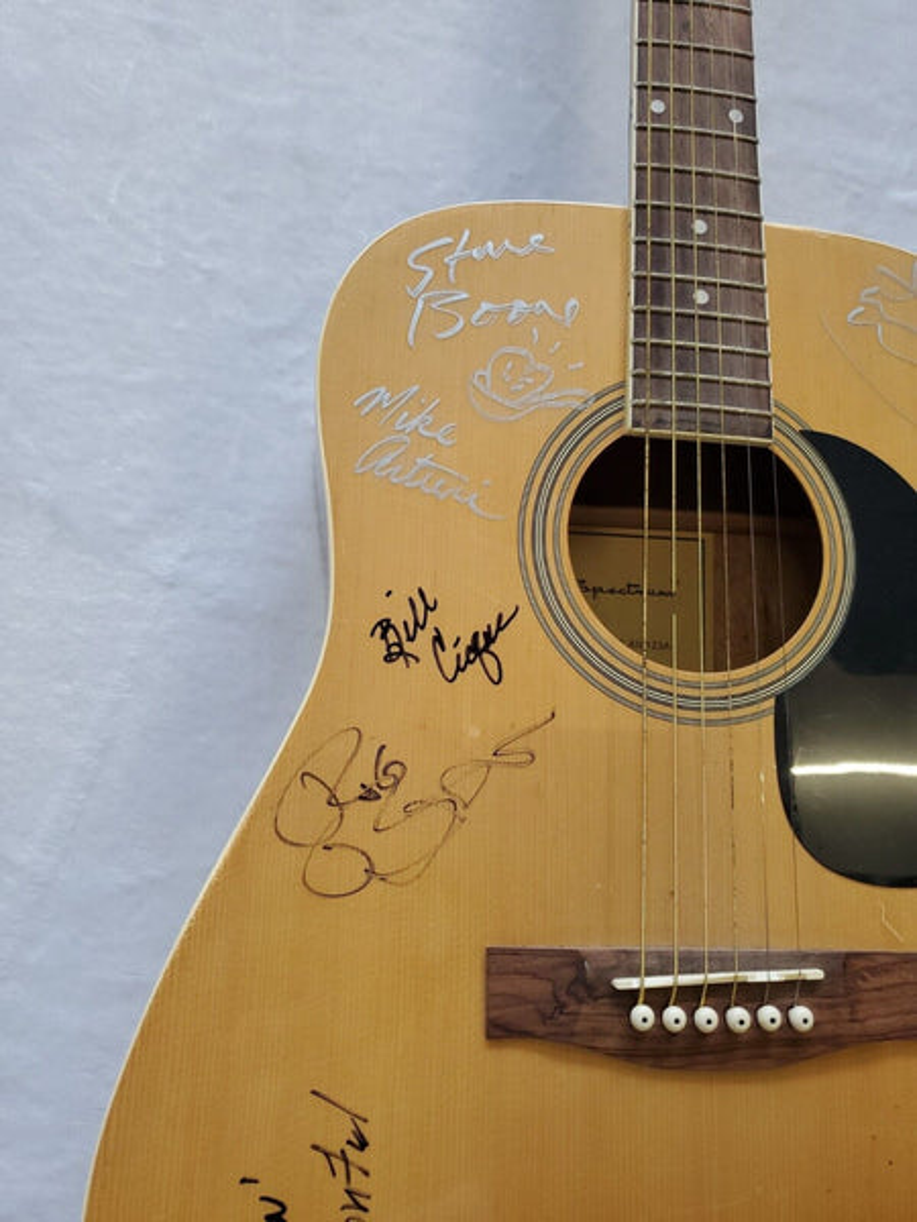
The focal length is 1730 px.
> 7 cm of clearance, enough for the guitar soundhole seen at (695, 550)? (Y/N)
N
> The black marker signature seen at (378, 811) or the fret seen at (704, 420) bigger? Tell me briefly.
Going with the black marker signature.
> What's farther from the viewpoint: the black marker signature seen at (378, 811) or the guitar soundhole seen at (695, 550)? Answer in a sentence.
The guitar soundhole, it's more distant.
